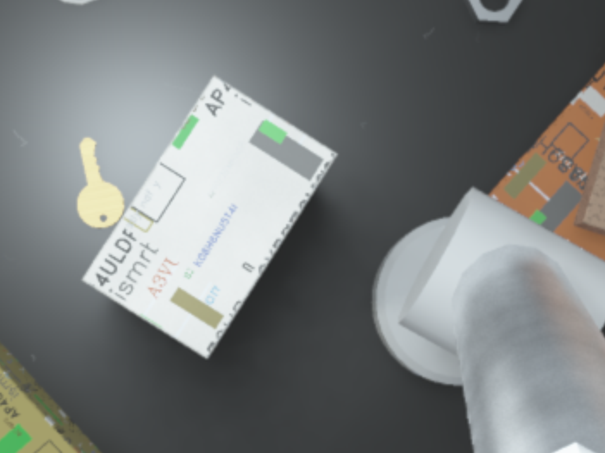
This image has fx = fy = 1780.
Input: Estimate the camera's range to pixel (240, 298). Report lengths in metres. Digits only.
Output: 0.75
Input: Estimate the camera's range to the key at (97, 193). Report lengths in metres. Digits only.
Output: 0.92
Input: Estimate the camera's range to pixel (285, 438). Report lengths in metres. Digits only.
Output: 0.92
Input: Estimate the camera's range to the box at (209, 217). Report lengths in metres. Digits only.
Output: 0.75
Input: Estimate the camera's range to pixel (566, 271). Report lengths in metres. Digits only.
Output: 0.71
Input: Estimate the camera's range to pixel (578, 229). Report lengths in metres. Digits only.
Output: 0.90
